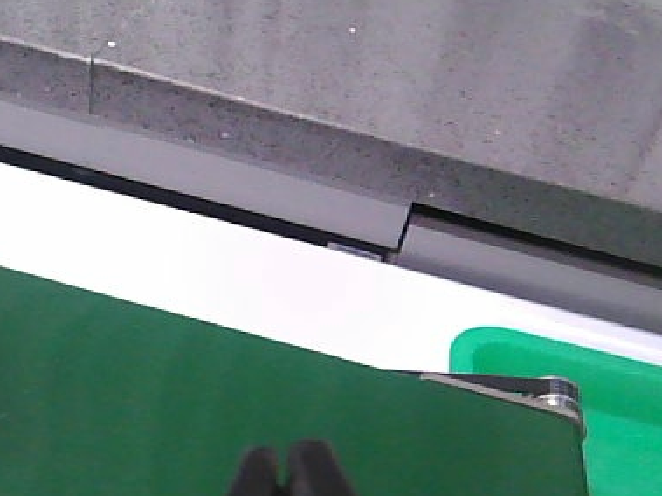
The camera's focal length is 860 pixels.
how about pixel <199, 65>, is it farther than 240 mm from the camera yes
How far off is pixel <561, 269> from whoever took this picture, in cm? 59.2
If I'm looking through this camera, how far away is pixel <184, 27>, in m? 0.605
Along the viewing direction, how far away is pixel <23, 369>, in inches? 13.9
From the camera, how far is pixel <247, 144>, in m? 0.553
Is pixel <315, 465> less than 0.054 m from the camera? no
